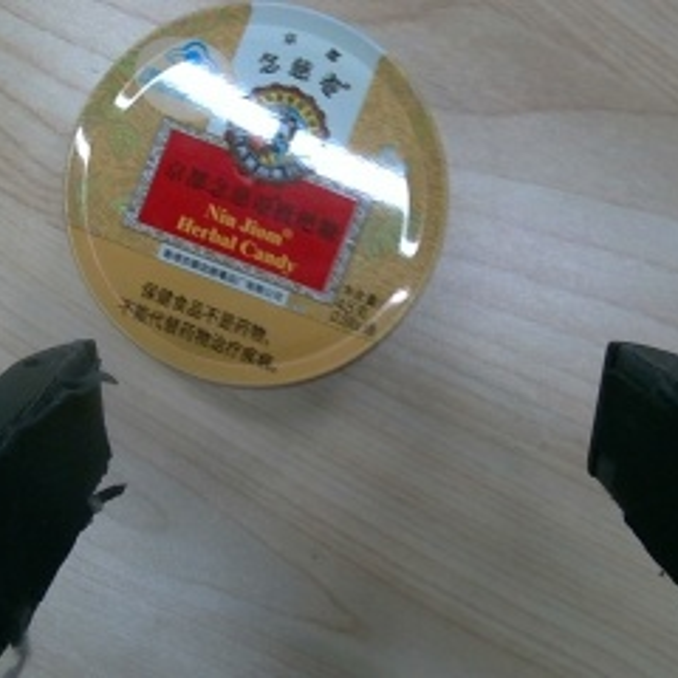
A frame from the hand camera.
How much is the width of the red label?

about 1.4 cm

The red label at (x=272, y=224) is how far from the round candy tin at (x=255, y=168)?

about 1.1 cm

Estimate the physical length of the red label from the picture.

about 3.6 cm

